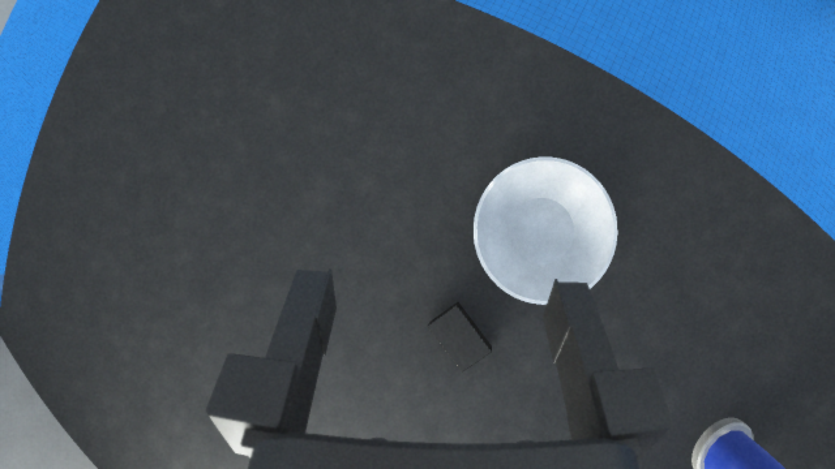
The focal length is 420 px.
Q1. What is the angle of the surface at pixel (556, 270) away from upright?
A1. 43 deg

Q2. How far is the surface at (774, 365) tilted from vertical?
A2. 90 deg

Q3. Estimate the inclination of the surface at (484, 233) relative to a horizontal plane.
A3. 52 deg

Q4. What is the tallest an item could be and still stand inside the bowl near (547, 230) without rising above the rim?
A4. 40 mm

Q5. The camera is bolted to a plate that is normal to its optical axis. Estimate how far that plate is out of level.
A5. 10 deg

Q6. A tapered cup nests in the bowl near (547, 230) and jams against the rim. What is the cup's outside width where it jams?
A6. 138 mm

